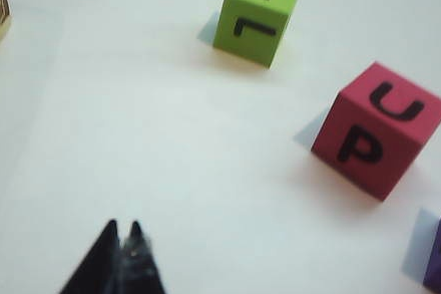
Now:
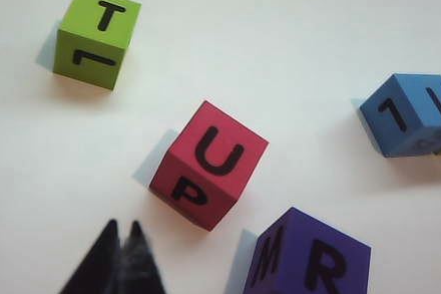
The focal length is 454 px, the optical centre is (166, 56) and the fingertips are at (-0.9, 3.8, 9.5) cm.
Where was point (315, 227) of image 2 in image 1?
out of view
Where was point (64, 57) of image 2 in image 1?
[226, 29]
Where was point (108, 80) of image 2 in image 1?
[266, 56]
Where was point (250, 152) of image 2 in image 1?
[431, 109]
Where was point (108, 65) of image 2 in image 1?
[269, 36]
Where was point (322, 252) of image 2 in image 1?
out of view
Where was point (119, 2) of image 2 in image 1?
out of view
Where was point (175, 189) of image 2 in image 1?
[343, 146]
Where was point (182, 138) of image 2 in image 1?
[354, 85]
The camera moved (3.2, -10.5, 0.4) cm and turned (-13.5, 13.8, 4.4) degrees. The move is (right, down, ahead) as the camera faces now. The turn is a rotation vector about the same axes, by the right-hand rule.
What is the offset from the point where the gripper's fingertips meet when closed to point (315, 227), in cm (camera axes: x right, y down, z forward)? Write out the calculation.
Match in image 1: out of view, so can't triangulate
Depth by eye ≈ 26.5 cm
Right of the camera = (x − centre x) × depth / focal length = (315 − 166) × 26.5 / 454 = 8.7 cm
Down from the camera = (y − centre y) × depth / focal length = (227 − 56) × 26.5 / 454 = 10.0 cm
Offset = (right, down, depth) − fingertips = (8.7, 10.0, 26.5) − (-0.9, 3.8, 9.5) = (9.6, 6.2, 17.0) cm
Between the fingers? no
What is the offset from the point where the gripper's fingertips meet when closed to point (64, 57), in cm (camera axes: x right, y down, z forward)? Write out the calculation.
Match in image 1: (226, 29)
Lens distortion: small
With the camera's turn undone = (226, 29) rotated by (13.5, -13.8, -4.4) degrees = (109, -83)
Shift in y = -83 − 57 = -140 px
Pixels from centre = -83 − 56 = -139 px
Depth = (focal length × move down − pixels from centre × move ahead) / shift = (454 × (-10.5) − (-139) × 0.4) / (-140) = (-4767 − (-55.6)) / (-140) = -4711.4 / (-140) = 33.7 cm
Right of the camera = (x − centre x) × depth / focal length = (64 − 166) × 33.7 / 454 = -7.6 cm
Down from the camera = (y − centre y) × depth / focal length = (57 − 56) × 33.7 / 454 = 0.1 cm
Offset = (right, down, depth) − fingertips = (-7.6, 0.1, 33.7) − (-0.9, 3.8, 9.5) = (-6.7, -3.7, 24.2) cm
Between the fingers? no
